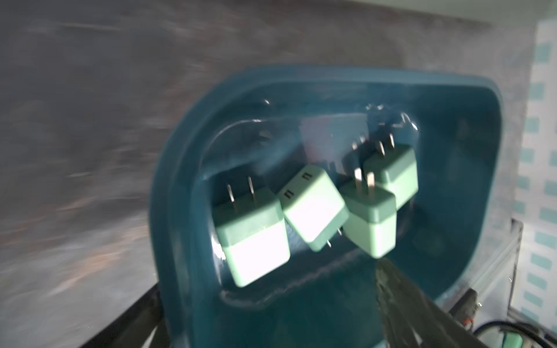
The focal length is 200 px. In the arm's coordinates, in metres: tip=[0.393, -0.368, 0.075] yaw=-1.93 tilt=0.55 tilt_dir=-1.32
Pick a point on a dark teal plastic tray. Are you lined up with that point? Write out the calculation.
Dark teal plastic tray: pixel (318, 116)
Where the gripper would land: (258, 247)
Gap right in the image ≈ 0.055 m
Gap up in the image ≈ 0.079 m
Image right, in the arm's axes = (cos(yaw), sin(yaw)) = (cos(-1.93), sin(-1.93)) = (-0.352, -0.936)
Image up, in the arm's axes = (-sin(yaw), cos(yaw)) = (0.936, -0.352)
Move = gap right × image right + gap up × image up = 0.055 × (-0.352, -0.936) + 0.079 × (0.936, -0.352) = (0.055, -0.079) m
Goal = tip + move = (0.393, -0.368) + (0.055, -0.079) = (0.448, -0.447) m
Distance to move = √(0.055² + (-0.079)²) = 0.096 m
Lined up (within 0.02 m)? 0.096 ≥ 0.02, so no
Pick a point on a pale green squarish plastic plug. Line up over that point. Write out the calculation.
Pale green squarish plastic plug: pixel (314, 207)
Where the gripper would land: (258, 247)
Gap right in the image ≈ 0.042 m
Gap up in the image ≈ 0.018 m
Image right, in the arm's axes = (cos(yaw), sin(yaw)) = (cos(-1.93), sin(-1.93)) = (-0.352, -0.936)
Image up, in the arm's axes = (-sin(yaw), cos(yaw)) = (0.936, -0.352)
Move = gap right × image right + gap up × image up = 0.042 × (-0.352, -0.936) + 0.018 × (0.936, -0.352) = (0.002, -0.046) m
Goal = tip + move = (0.393, -0.368) + (0.002, -0.046) = (0.395, -0.414) m
Distance to move = √(0.002² + (-0.046)²) = 0.046 m
Already lined up (within 0.02 m)? 0.046 ≥ 0.02, so no
